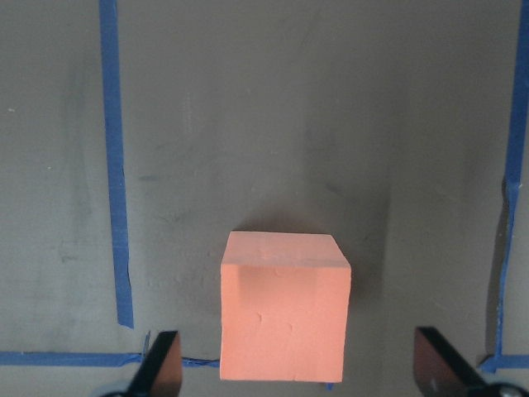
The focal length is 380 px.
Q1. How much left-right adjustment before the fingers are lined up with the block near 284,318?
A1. Looks like 3 mm to the left.

